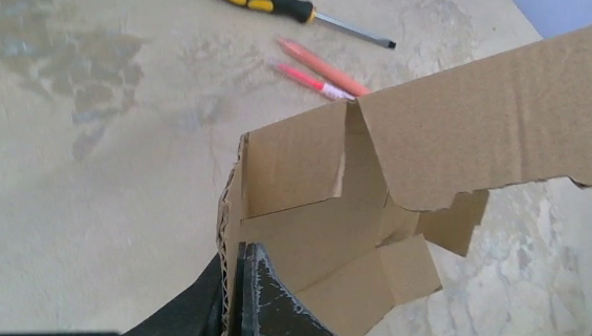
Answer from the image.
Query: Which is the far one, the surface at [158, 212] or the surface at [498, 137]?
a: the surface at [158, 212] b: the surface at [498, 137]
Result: a
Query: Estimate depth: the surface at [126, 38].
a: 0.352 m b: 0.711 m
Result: a
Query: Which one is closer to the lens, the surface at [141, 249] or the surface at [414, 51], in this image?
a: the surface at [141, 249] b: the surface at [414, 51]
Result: a
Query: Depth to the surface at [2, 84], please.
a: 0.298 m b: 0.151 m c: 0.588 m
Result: a
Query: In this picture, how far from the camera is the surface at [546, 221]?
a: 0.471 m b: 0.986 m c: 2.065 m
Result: a
